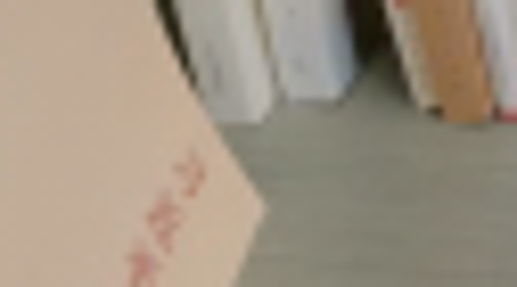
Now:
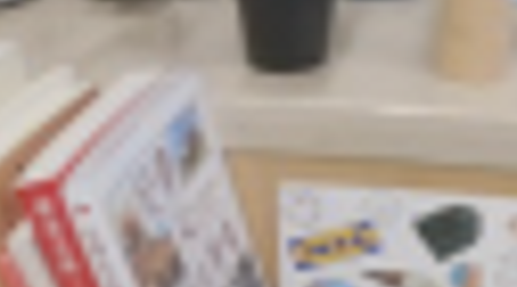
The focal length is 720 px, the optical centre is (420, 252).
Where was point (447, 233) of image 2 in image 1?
out of view
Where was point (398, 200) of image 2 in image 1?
out of view
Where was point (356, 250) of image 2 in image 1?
out of view
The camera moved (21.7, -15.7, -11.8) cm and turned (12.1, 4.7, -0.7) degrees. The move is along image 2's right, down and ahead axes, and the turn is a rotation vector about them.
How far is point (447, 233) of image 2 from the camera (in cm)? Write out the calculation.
Same point in image 1: out of view, so can't triangulate
Estimated depth ≈ 53.9 cm
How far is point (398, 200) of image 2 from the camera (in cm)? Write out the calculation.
Same point in image 1: out of view, so can't triangulate
Estimated depth ≈ 53.1 cm
